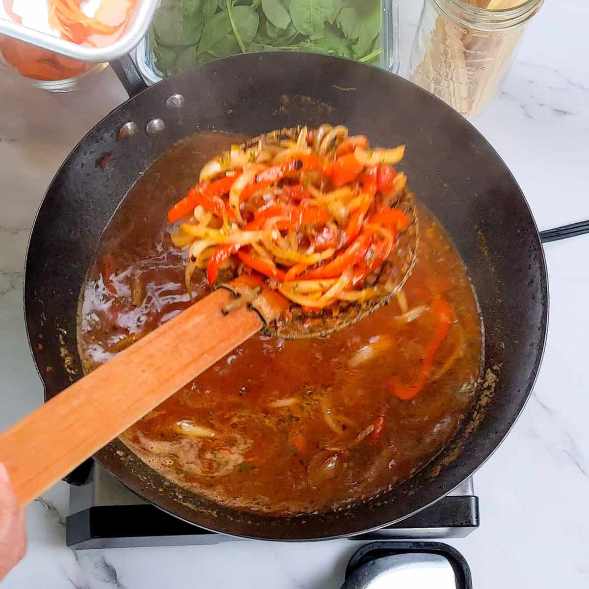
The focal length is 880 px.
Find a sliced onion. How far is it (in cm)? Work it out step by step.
Location: (226, 236)
Edge pixels: (180, 227), (271, 238)
Size in the image = sqrt((271 - 180)^2 + (238 - 227)^2) = 92 px
Real size: about 5.7 cm
Distance from the camera = focal length * real size / size in the image = 880 * 5.7 / 92 = 54.5 cm
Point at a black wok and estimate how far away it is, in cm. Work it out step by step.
Location: (254, 112)
Edge pixels: (52, 183), (547, 310)
Size in the image = sqrt((547 - 52)^2 + (310 - 183)^2) = 511 px
Real size: about 37.6 cm
Distance from the camera = focal length * real size / size in the image = 880 * 37.6 / 511 = 64.8 cm
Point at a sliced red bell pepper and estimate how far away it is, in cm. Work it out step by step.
Location: (429, 351)
Edge pixels: (404, 400), (449, 306)
Size in the image = sqrt((449 - 404)^2 + (400 - 306)^2) = 104 px
Real size: about 7.8 cm
Distance from the camera = focal length * real size / size in the image = 880 * 7.8 / 104 = 66.0 cm
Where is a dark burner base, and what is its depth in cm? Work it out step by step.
Location: (157, 527)
Edge pixels: (68, 519), (478, 522)
Size in the image = sqrt((478 - 68)^2 + (522 - 519)^2) = 410 px
Real size: about 28.0 cm
Distance from the camera = focal length * real size / size in the image = 880 * 28.0 / 410 = 60.1 cm
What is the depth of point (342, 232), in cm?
55.5
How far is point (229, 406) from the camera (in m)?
0.64
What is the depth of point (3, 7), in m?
0.55
